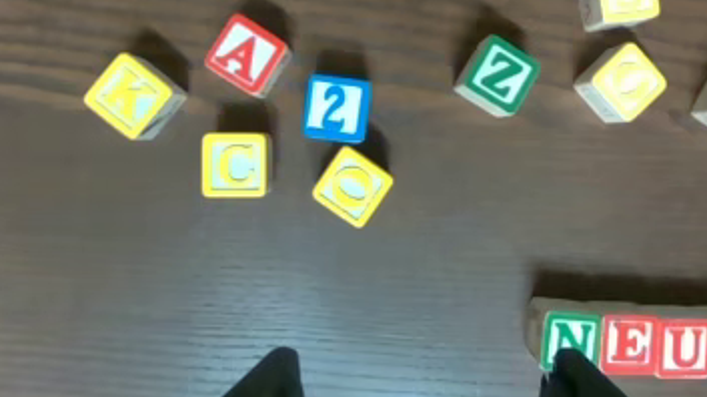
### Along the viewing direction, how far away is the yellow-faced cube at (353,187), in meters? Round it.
0.31 m

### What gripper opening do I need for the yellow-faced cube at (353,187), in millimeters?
30 mm

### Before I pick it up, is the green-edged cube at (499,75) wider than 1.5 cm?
Yep

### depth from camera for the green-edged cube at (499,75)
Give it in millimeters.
320 mm

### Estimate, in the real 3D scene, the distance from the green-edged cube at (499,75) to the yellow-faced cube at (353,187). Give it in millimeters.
90 mm

